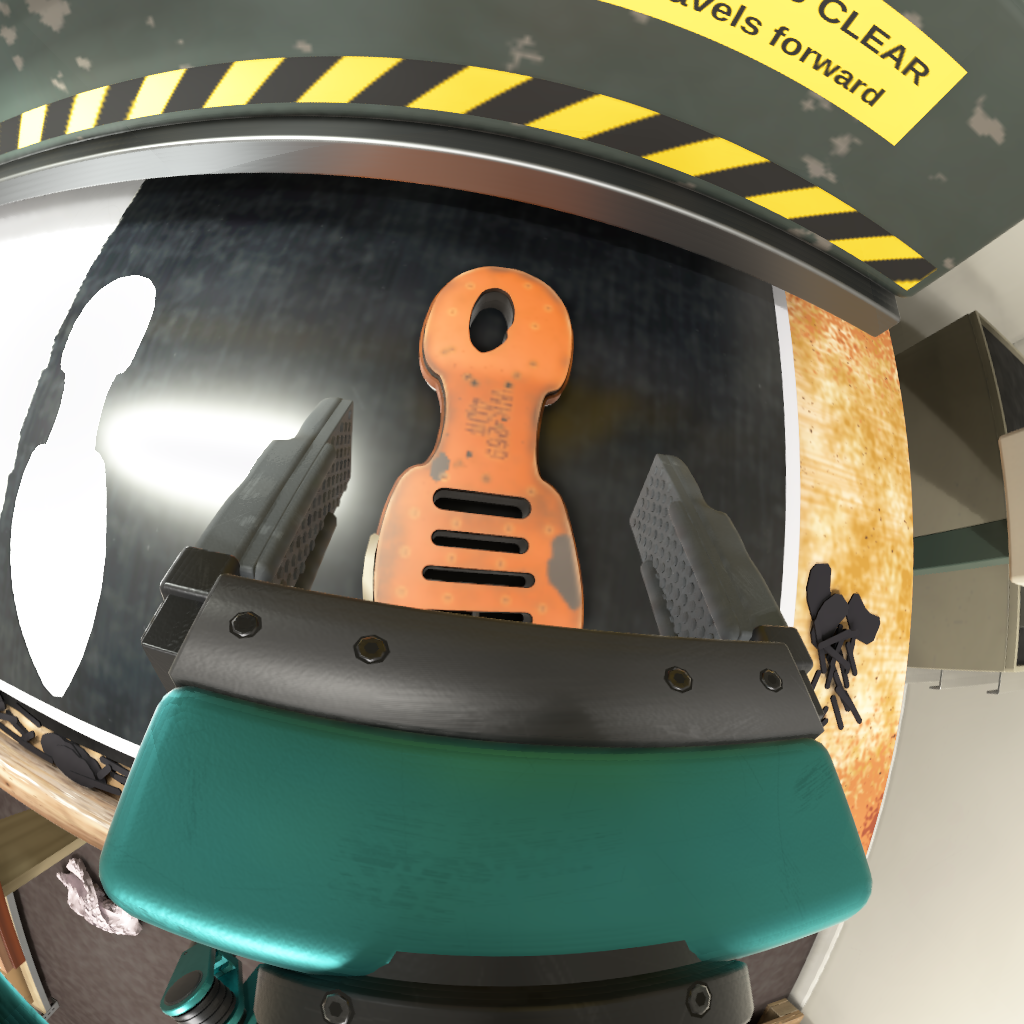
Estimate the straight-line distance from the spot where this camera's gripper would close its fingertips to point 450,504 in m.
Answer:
0.09

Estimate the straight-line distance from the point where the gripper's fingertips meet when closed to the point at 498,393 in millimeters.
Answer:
91

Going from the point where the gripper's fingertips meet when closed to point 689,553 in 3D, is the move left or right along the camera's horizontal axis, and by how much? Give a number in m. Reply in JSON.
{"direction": "right", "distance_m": 0.047}

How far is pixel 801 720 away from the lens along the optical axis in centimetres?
6.2

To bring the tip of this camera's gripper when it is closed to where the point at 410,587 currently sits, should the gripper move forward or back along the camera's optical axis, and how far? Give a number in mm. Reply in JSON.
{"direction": "forward", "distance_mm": 57}

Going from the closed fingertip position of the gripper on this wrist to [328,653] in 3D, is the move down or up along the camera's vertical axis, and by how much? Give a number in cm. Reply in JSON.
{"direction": "down", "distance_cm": 3.3}

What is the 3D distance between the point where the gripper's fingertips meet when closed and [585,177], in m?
0.13

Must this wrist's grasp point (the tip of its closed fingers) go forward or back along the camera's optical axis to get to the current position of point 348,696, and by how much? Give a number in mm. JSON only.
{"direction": "back", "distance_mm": 99}

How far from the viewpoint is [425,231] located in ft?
0.87

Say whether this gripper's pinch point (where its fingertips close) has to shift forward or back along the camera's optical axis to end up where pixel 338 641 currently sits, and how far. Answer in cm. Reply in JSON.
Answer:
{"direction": "back", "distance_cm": 9.3}

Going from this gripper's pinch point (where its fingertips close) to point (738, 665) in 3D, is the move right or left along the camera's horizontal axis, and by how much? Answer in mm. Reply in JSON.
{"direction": "right", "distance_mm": 39}

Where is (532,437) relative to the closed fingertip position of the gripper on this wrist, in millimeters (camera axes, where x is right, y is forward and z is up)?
(13, 79, 20)

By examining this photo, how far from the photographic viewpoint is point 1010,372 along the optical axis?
0.49 meters

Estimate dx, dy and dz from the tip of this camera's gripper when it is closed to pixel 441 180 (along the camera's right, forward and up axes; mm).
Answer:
(-28, 31, 134)

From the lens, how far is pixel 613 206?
7.32 inches

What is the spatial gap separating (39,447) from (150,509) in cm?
11.2

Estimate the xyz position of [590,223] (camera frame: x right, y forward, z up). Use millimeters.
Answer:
(53, 287, 195)

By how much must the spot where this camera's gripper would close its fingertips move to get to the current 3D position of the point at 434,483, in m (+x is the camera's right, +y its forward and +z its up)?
(-0.032, 0.067, -0.002)

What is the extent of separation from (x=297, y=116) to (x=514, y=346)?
0.16 meters

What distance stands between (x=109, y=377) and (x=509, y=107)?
267 millimetres
